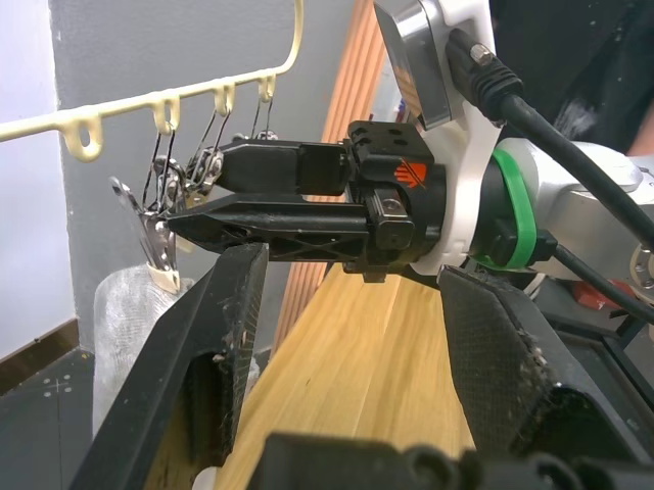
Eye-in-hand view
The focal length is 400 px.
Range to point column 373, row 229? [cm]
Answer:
13.7
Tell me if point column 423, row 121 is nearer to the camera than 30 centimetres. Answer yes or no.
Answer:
Yes.
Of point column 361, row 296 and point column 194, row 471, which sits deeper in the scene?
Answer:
point column 361, row 296
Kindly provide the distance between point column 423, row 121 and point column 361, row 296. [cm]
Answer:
41.8
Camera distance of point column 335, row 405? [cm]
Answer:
38.3
